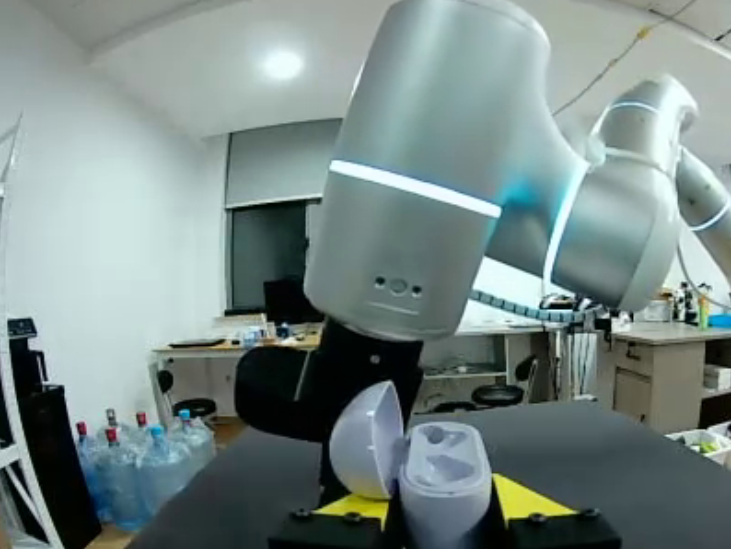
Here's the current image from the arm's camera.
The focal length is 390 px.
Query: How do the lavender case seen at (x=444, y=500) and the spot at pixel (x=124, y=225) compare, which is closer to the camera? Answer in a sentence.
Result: For the lavender case seen at (x=444, y=500) versus the spot at pixel (x=124, y=225), closer to the camera is the lavender case seen at (x=444, y=500).
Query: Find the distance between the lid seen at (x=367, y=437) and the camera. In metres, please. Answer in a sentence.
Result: The lid seen at (x=367, y=437) is at a depth of 0.09 metres.
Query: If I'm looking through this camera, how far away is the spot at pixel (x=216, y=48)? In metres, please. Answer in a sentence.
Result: The spot at pixel (x=216, y=48) has a depth from the camera of 1.92 metres.
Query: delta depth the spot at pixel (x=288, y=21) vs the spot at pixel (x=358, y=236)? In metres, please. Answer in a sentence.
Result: In this image, the spot at pixel (x=288, y=21) is behind the spot at pixel (x=358, y=236) by roughly 1.59 metres.
